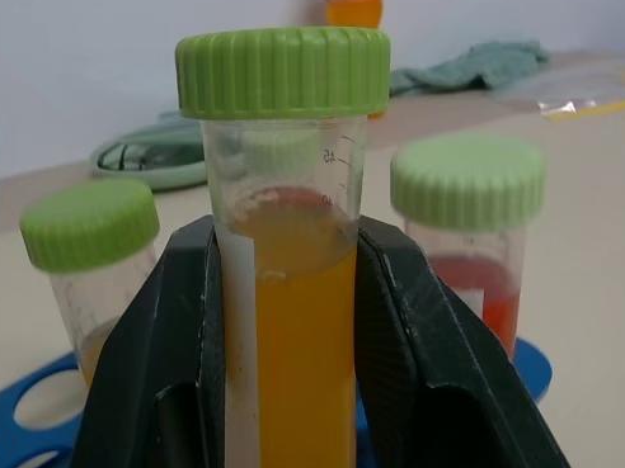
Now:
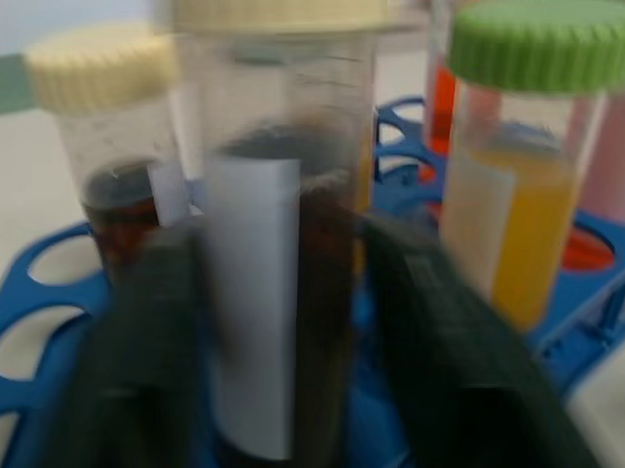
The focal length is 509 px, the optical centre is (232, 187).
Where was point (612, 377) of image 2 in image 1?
out of view
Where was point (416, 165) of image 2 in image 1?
hidden
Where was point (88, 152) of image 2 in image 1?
moved
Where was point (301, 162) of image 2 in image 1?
moved
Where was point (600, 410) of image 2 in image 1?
out of view
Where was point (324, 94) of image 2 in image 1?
moved
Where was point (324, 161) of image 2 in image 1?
moved
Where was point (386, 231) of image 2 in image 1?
on the gripper
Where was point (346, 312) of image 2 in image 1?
on the gripper
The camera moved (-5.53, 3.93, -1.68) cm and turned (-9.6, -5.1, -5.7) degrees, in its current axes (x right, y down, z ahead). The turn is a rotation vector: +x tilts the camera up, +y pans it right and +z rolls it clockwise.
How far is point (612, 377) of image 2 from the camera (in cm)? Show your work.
Same point in image 1: out of view, so can't triangulate
Estimated depth ≈ 16.3 cm
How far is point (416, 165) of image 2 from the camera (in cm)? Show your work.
Same point in image 1: hidden, so can't triangulate
Estimated depth ≈ 21.2 cm
